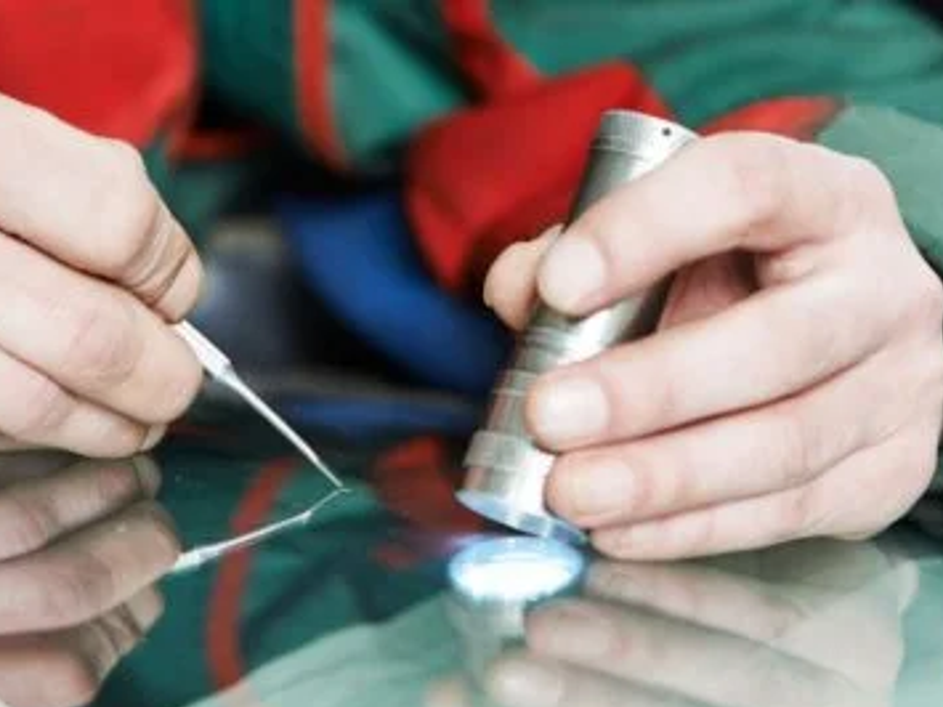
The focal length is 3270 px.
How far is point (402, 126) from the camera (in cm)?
91.5
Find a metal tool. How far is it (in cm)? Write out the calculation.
Location: (564, 341)
Edge pixels: (500, 522), (654, 118)
Span in pixels = √((654 − 500)² + (522 − 118)²) = 432 px
True span ≈ 8.8 cm
Distance = focal length × true span / span in pixels = 3270 × 8.8 / 432 = 66.6 cm
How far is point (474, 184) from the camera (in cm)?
87.9
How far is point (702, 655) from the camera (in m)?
0.64
